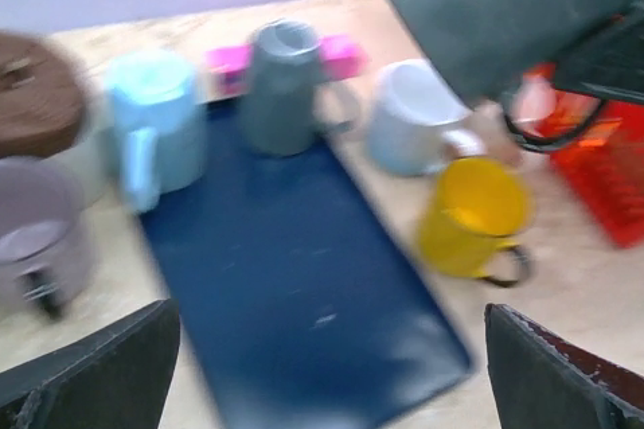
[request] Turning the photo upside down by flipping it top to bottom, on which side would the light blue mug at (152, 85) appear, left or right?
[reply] Left
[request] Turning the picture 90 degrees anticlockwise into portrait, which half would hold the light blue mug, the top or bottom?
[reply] Bottom
